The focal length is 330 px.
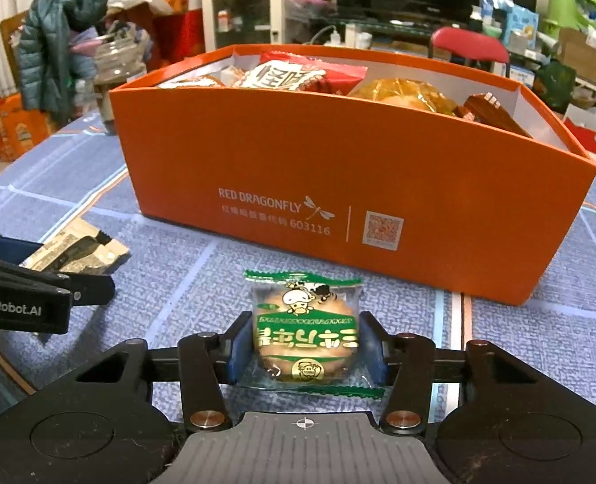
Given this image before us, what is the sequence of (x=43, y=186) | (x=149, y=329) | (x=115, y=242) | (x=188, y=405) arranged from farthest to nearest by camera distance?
1. (x=43, y=186)
2. (x=115, y=242)
3. (x=149, y=329)
4. (x=188, y=405)

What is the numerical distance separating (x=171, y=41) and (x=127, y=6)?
0.38m

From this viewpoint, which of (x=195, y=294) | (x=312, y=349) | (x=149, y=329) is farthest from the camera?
(x=195, y=294)

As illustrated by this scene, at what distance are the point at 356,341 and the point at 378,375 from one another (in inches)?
1.25

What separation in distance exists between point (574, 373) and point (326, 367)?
153mm

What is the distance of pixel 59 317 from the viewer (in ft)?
0.38

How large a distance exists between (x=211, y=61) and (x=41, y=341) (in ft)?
0.90

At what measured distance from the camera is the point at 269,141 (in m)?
0.16

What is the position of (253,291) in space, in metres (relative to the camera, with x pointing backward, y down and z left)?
(-0.146, 0.022, 0.020)

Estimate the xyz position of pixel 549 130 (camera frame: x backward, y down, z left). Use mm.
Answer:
(-160, -72, -160)

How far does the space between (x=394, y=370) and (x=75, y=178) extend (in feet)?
1.22

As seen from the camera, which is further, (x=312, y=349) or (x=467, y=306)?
(x=467, y=306)

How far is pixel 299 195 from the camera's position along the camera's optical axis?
17.7 centimetres

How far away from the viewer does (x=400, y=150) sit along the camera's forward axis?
14.0cm

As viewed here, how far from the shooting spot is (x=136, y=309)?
17.9 cm

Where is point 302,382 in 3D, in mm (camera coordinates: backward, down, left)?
(-120, 54, -1)

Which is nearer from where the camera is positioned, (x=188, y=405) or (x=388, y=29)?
(x=188, y=405)

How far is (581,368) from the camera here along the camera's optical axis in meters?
0.13

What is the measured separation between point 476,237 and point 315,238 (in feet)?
0.30

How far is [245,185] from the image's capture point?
0.19m

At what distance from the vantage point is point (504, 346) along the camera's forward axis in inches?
6.01

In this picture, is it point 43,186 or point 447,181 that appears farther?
point 43,186

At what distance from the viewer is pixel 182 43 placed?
1.50 m
